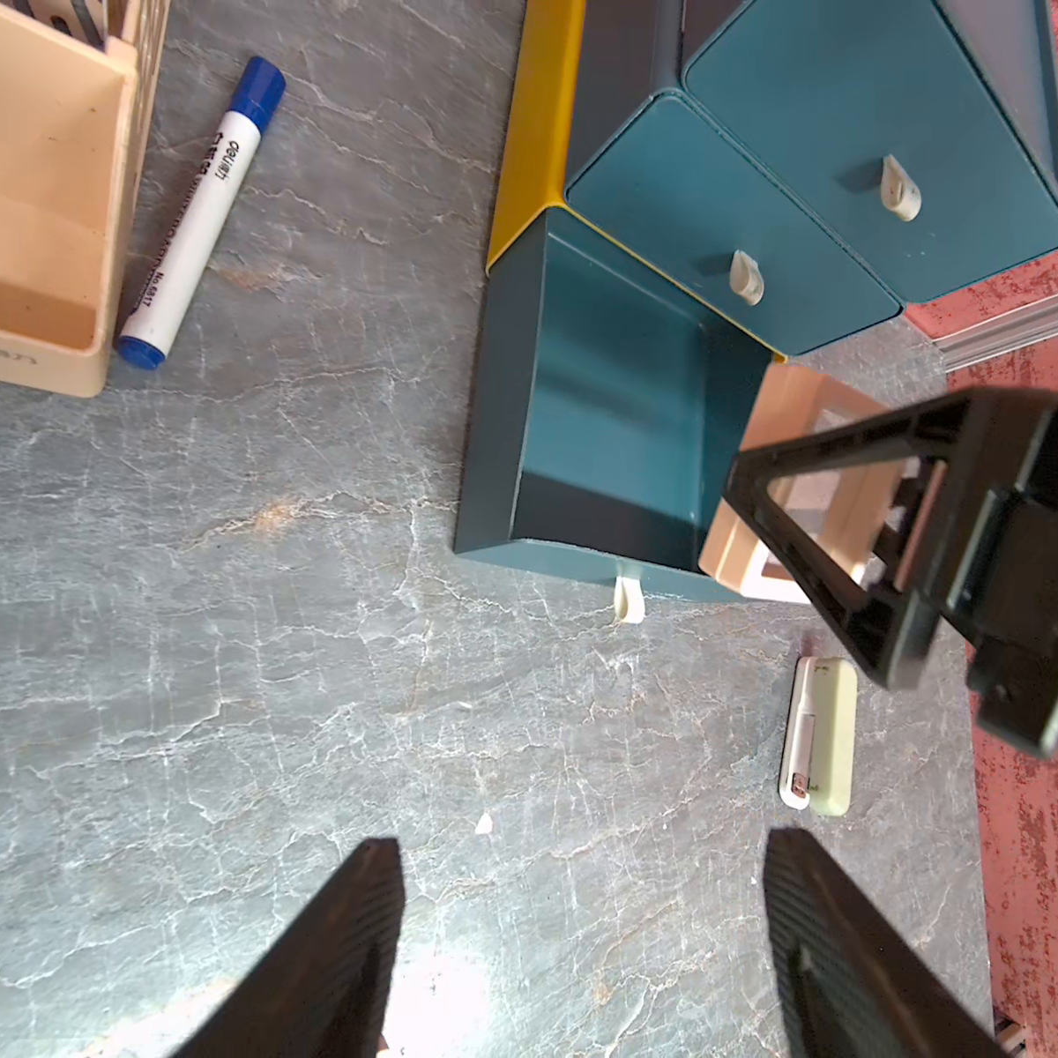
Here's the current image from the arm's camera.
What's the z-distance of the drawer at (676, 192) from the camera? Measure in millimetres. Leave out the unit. 274
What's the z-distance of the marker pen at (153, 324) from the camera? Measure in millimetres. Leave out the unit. 226
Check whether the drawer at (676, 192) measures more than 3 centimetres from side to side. Yes.
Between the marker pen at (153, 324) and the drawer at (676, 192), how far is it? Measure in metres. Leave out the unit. 0.224
